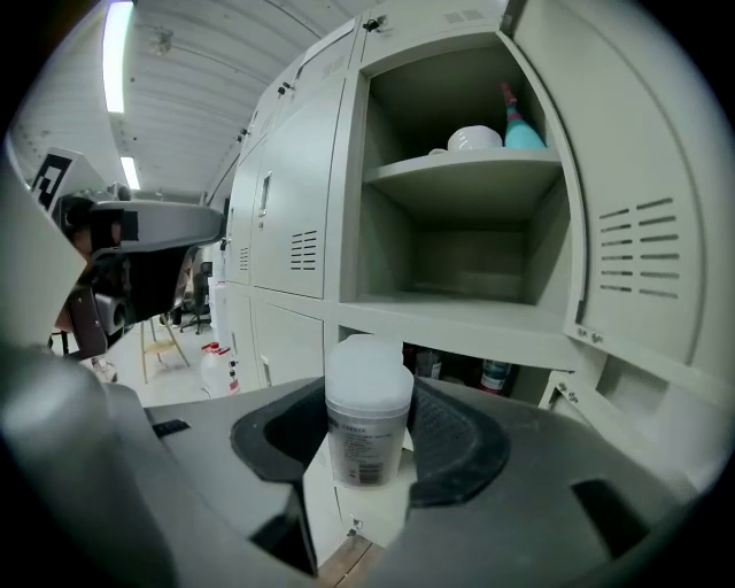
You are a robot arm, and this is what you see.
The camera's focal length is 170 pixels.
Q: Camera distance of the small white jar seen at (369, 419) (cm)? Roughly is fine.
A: 7 cm.
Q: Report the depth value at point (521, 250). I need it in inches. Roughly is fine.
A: 15 in.
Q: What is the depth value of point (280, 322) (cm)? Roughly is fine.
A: 31 cm.
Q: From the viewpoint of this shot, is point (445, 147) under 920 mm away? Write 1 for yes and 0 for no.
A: 1
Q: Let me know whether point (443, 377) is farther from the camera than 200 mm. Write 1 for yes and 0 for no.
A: 1
